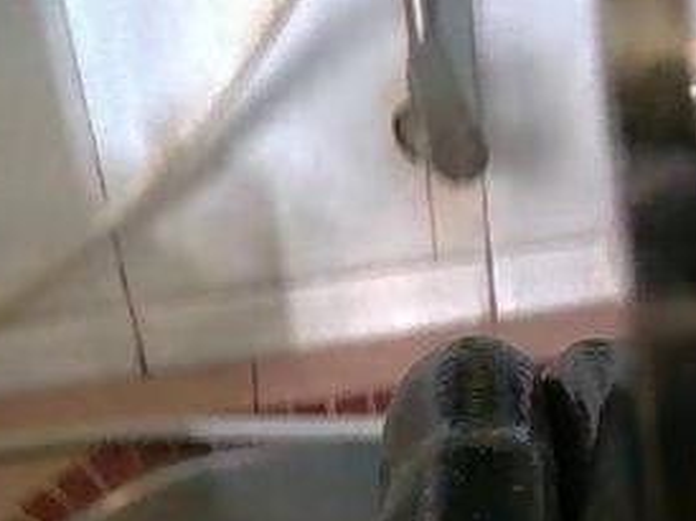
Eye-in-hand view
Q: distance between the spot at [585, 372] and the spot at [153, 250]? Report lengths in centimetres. 46.7
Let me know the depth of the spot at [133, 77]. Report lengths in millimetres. 511
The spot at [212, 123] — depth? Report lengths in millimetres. 516
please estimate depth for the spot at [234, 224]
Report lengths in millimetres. 538
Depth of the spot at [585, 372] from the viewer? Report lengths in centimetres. 8.6
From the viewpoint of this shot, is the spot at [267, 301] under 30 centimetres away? No
